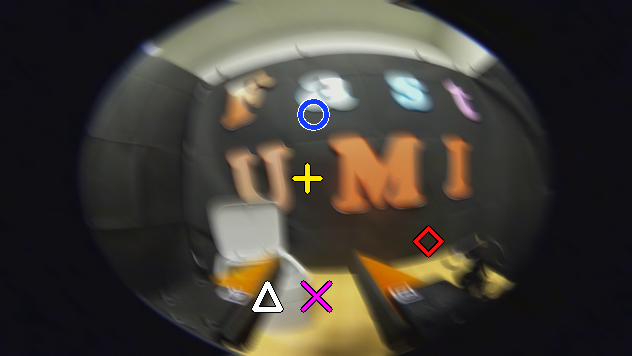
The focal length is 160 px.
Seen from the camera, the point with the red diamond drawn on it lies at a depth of 55.7 cm.
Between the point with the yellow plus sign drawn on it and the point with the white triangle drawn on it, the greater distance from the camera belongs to the point with the yellow plus sign drawn on it.
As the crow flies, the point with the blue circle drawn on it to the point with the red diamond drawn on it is 84.0 cm.
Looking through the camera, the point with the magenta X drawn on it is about 51.8 cm away.
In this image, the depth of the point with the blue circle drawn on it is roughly 60.6 cm.
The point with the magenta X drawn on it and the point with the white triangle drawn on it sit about 65.1 cm from each other.
